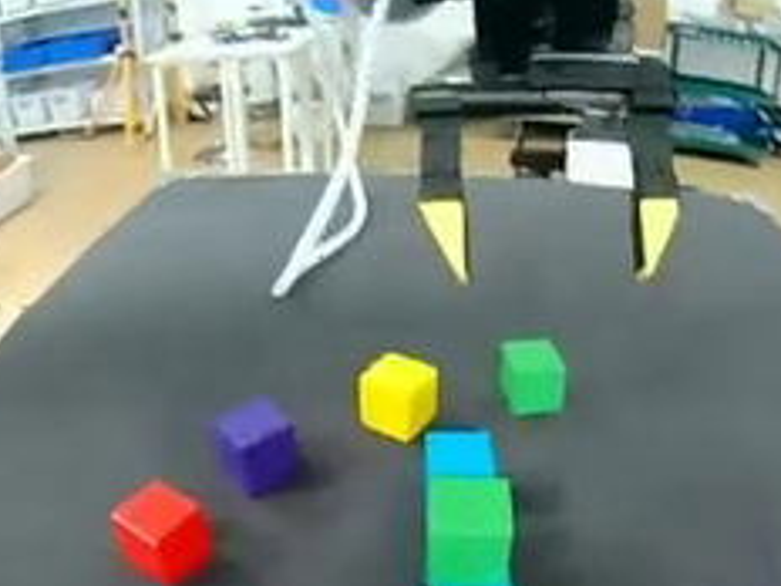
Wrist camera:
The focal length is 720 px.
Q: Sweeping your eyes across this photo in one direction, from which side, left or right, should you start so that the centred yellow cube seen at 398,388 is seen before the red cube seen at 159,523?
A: right
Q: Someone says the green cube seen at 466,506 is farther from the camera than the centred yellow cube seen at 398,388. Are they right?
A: no
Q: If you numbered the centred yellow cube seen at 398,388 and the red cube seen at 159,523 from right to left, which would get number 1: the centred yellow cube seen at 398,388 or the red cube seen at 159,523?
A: the centred yellow cube
